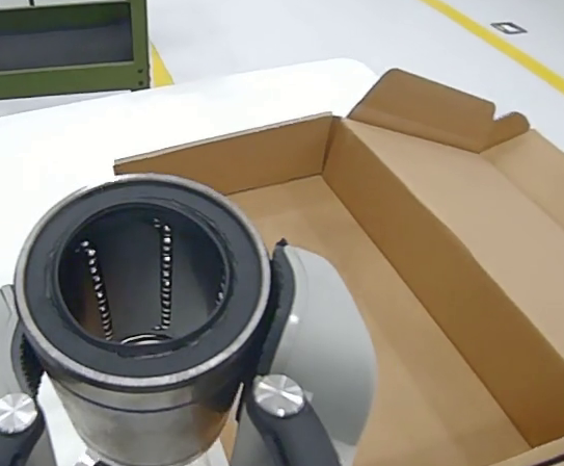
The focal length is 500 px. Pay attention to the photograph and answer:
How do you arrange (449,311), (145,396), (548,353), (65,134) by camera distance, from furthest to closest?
(65,134), (449,311), (548,353), (145,396)

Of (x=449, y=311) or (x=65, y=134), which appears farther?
(x=65, y=134)

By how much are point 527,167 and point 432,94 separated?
0.14 metres

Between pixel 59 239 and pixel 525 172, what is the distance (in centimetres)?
55.3

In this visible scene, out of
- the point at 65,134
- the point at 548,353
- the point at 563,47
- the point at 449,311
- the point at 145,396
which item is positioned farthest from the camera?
the point at 563,47

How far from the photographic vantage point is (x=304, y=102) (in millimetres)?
619

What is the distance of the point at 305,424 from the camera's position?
8.6 cm

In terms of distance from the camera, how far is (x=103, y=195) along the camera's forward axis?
11.1 cm

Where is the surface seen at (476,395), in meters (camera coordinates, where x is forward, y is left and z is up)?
(0.364, -0.131, -0.112)

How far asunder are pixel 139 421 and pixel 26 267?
0.04 meters

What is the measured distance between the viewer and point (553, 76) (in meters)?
2.06

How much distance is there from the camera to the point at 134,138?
54.3 cm

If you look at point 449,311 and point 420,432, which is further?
point 449,311

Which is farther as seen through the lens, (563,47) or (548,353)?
(563,47)

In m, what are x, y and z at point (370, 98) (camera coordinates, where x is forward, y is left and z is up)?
(0.481, -0.074, 0.119)

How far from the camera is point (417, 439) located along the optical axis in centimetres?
33.5

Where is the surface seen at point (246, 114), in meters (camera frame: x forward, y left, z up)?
(0.591, 0.045, 0.135)

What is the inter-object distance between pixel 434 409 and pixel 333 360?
0.28 metres

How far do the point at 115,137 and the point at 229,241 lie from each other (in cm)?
47.9

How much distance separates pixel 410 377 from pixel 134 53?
0.82 meters

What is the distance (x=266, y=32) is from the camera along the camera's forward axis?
2108mm

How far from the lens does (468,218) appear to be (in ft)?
1.36

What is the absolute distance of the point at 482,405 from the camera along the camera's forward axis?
1.177 feet
